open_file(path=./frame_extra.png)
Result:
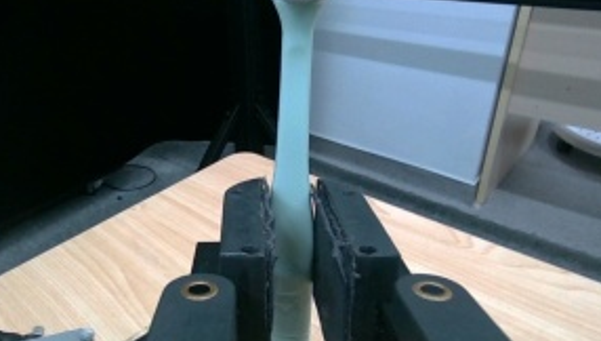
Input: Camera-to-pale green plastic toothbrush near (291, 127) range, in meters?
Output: I'd estimate 0.11 metres.
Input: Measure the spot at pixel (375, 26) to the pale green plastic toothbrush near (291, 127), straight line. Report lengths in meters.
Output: Close to 1.49 metres.
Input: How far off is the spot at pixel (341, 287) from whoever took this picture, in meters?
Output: Estimated at 0.08 metres.
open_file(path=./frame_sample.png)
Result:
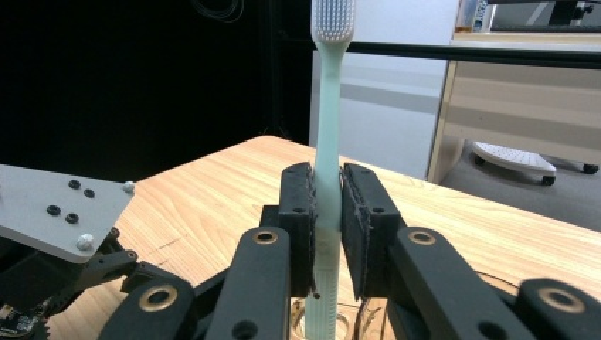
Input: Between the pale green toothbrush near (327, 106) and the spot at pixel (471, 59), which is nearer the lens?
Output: The pale green toothbrush near (327, 106) is closer.
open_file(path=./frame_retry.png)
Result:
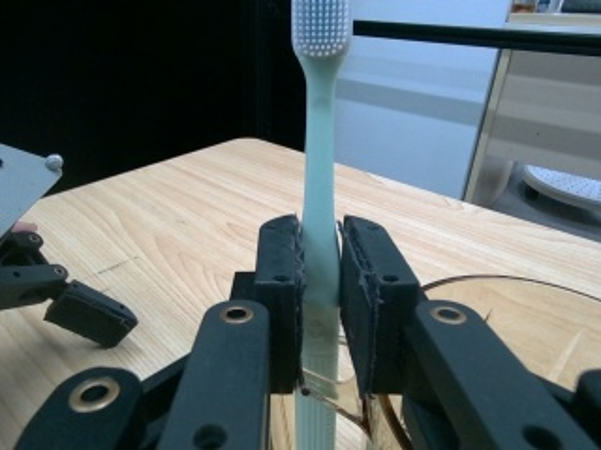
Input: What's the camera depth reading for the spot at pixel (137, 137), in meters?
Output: It's about 1.34 metres away.
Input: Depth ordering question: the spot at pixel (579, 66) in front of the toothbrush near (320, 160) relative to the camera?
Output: no
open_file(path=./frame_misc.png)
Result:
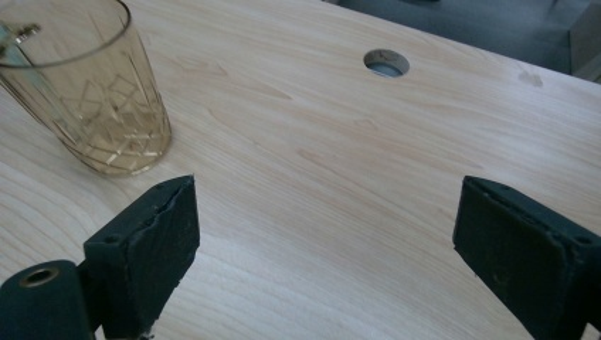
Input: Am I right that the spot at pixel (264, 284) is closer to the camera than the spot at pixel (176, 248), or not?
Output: no
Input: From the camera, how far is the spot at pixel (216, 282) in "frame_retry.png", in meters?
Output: Around 0.27 metres.
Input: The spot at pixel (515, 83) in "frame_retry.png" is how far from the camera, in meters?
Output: The camera is 1.24 metres from the spot at pixel (515, 83) in "frame_retry.png".
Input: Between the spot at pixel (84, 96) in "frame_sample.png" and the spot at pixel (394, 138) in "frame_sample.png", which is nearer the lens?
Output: The spot at pixel (84, 96) in "frame_sample.png" is nearer.
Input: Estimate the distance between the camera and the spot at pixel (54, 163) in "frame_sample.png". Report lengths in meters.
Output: Somewhere near 1.08 metres.
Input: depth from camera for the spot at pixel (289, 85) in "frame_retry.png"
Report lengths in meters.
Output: I'd say 1.45 metres.
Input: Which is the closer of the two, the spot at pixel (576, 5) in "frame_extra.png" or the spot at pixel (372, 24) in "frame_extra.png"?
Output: The spot at pixel (576, 5) in "frame_extra.png" is closer to the camera.
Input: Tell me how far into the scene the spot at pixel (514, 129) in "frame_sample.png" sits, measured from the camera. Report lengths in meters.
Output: About 1.20 metres from the camera.
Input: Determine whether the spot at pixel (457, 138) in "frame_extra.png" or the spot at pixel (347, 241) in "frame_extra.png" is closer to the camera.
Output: The spot at pixel (347, 241) in "frame_extra.png" sits closer.
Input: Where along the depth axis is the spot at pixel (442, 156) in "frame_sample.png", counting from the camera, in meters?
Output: Approximately 1.49 metres.
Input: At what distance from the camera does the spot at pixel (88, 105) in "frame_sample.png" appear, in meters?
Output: The camera is 1.10 metres from the spot at pixel (88, 105) in "frame_sample.png".
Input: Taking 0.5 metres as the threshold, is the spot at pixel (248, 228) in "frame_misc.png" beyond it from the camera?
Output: no
